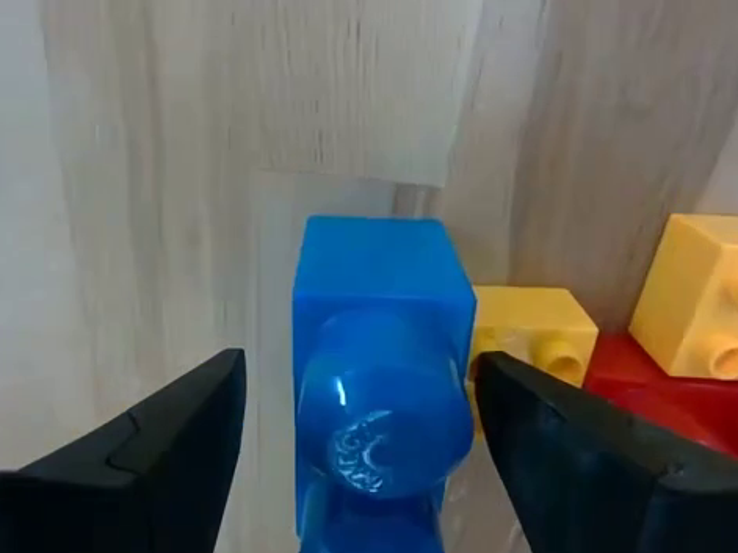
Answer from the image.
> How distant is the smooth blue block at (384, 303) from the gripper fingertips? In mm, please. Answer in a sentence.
It's 28 millimeters.
